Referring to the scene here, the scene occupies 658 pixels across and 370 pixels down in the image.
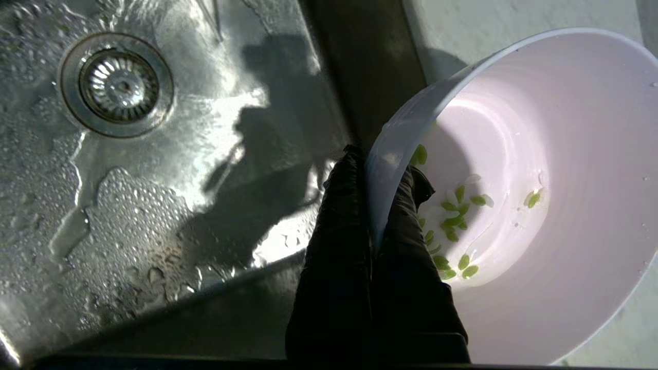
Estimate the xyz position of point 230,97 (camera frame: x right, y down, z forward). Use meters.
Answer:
(-0.121, -0.111, 0.395)

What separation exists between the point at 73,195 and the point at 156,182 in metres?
0.091

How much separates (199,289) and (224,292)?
3.1 cm

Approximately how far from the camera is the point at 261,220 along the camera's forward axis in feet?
1.382

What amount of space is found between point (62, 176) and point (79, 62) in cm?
12.7

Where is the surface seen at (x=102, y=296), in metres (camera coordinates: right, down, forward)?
(-0.279, 0.128, 0.399)

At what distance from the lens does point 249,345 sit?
0.440 m

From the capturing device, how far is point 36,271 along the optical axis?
381 millimetres

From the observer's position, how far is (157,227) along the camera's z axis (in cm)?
40.1

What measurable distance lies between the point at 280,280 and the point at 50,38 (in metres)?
0.373

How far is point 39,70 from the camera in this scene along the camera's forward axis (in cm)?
35.2

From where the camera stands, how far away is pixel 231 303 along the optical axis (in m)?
0.429

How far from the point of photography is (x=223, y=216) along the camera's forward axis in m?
0.413

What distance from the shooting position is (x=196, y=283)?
418mm

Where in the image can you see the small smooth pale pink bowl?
(540, 206)
